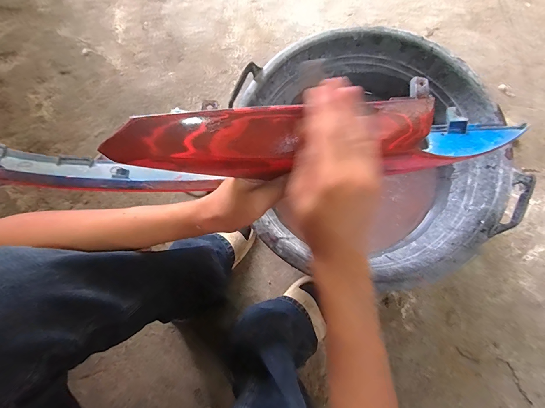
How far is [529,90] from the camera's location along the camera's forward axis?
0.695 m

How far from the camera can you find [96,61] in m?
0.756

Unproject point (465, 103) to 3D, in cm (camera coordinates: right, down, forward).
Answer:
(35.4, -18.4, 53.4)

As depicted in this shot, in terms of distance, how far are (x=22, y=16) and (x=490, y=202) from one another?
1217mm

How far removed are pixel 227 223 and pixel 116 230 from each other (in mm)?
113

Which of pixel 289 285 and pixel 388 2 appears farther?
pixel 388 2

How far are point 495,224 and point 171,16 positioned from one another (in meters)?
0.873

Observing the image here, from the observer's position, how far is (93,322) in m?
0.240

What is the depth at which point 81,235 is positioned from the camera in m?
0.292

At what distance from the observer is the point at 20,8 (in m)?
0.812

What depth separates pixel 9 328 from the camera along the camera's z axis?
0.174 meters

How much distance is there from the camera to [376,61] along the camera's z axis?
0.571 meters

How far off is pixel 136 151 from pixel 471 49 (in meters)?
0.865

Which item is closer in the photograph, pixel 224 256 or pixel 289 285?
pixel 224 256

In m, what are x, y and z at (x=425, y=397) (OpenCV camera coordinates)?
(0.303, 0.386, 0.577)

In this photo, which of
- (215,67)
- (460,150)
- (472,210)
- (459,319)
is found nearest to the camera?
(460,150)

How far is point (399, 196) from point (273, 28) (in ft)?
1.794

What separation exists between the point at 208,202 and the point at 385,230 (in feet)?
1.380

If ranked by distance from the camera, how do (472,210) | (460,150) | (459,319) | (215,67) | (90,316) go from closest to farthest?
(90,316) → (460,150) → (472,210) → (459,319) → (215,67)

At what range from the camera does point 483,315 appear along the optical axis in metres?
0.613

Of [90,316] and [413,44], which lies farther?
[413,44]

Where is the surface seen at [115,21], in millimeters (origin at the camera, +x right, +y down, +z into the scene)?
(-421, -491, 781)

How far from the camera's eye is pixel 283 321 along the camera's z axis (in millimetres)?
425
